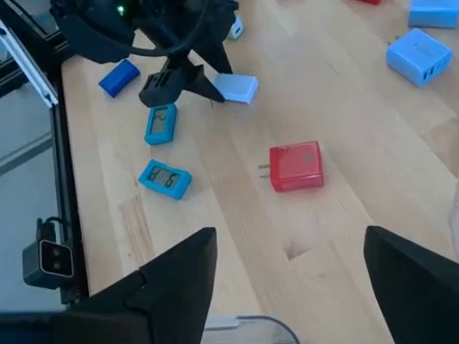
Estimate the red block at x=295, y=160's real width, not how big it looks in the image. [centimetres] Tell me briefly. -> The red block at x=295, y=160 measures 5.6 cm across.
